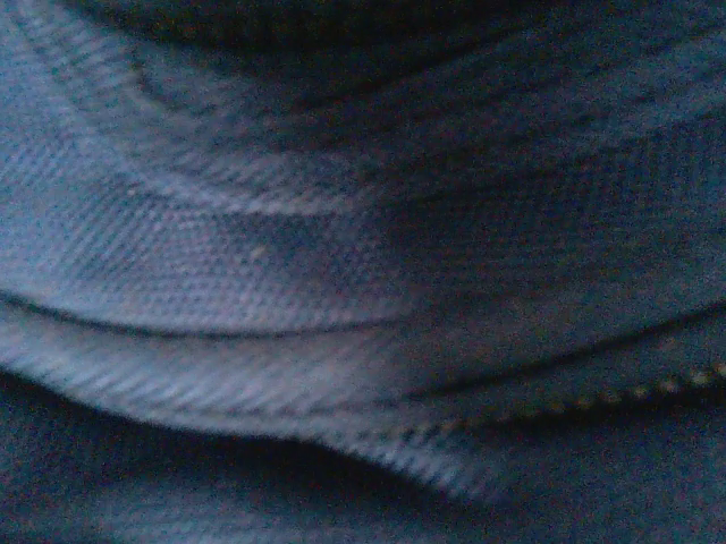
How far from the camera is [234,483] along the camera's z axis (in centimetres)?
7.1

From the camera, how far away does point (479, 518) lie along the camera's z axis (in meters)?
0.06
